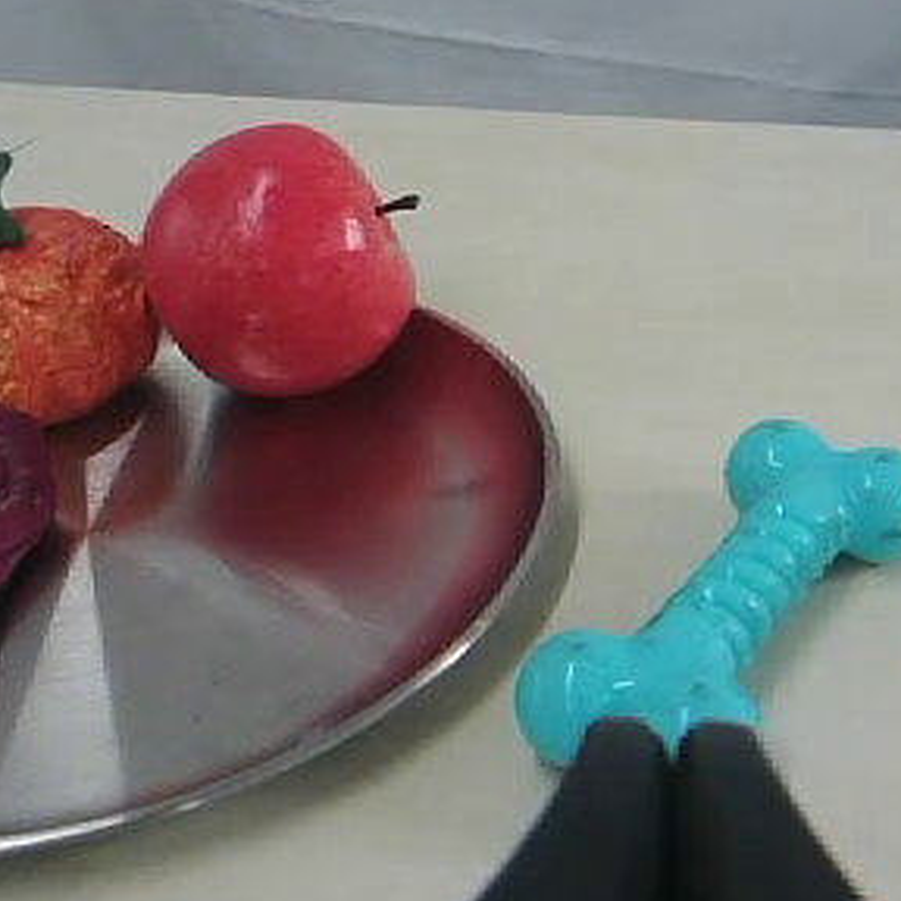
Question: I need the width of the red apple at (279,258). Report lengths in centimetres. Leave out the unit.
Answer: 8.0

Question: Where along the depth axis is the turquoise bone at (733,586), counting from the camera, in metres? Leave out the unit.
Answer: 0.376

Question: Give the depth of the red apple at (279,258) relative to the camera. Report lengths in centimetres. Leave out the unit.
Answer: 45.2

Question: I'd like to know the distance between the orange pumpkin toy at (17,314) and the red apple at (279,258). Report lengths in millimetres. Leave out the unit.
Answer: 79

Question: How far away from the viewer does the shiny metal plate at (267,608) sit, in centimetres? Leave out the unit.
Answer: 40.7

